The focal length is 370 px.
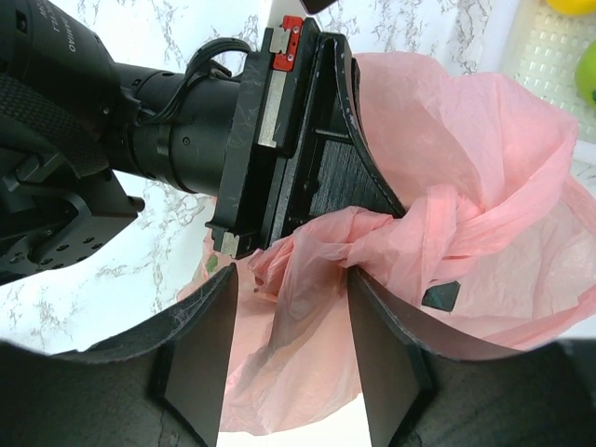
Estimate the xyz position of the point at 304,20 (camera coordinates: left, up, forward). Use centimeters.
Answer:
(-0.3, 7.6, 13.5)

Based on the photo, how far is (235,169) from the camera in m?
0.144

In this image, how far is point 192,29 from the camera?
41.8 cm

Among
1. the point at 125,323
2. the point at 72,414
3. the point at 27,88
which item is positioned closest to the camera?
the point at 72,414

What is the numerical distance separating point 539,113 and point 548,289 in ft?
0.271

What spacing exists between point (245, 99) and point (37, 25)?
7.0cm

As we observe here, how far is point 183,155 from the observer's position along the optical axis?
0.160 m

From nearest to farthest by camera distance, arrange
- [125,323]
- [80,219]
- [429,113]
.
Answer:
1. [429,113]
2. [80,219]
3. [125,323]

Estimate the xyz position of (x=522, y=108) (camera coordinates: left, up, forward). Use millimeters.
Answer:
(-85, 43, 135)

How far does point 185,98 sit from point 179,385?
0.124m

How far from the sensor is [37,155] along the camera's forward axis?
14.7cm

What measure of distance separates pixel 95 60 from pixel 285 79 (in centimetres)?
7.4

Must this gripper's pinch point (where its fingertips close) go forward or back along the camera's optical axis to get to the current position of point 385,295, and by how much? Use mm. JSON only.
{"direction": "back", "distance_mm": 40}

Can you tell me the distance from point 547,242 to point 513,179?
5.6 centimetres

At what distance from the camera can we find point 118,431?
58mm

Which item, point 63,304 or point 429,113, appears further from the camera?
point 63,304

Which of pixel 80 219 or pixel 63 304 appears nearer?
pixel 80 219

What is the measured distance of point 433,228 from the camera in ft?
0.416

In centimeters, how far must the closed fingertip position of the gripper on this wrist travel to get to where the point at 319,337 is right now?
3.1

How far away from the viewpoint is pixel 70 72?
129 millimetres

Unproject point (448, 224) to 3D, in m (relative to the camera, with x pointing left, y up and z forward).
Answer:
(-0.053, 0.000, 0.126)

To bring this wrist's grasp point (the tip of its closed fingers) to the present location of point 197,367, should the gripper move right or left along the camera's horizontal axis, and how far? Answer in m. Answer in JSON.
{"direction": "left", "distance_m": 0.023}

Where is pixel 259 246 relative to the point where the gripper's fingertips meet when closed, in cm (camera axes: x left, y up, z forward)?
(1.4, 1.1, 0.8)

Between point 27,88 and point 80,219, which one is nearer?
point 27,88

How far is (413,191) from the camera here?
0.498 feet

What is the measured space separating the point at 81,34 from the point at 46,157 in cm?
5.1

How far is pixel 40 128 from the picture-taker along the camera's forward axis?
0.126 m
